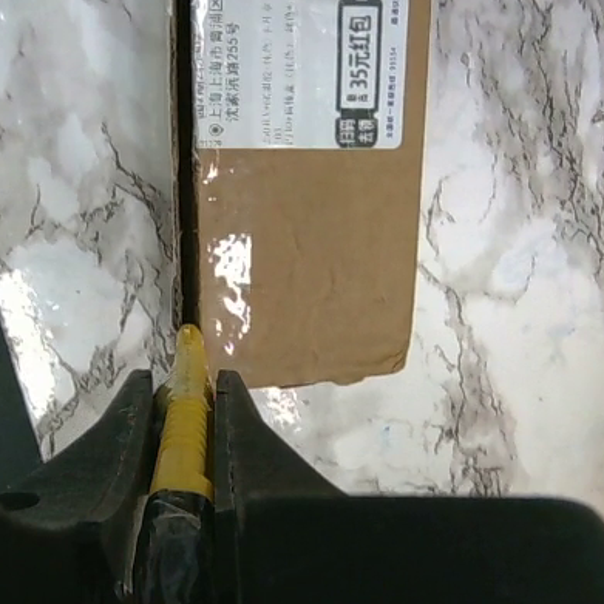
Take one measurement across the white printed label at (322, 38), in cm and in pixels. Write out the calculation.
True size ≈ 6.2 cm
Endpoints: (195, 38), (405, 38)
Size in pixels = 405 − 195 = 210 px
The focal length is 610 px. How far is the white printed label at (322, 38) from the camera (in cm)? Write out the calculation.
Depth = focal length × true size ÷ size in pixels = 610 × 6.2 ÷ 210 = 18.0 cm
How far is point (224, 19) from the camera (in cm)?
16.9
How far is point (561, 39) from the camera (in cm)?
25.8
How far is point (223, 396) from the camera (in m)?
0.123
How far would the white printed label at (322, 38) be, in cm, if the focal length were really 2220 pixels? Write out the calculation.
Depth = focal length × true size ÷ size in pixels = 2220 × 6.2 ÷ 210 = 65.5 cm
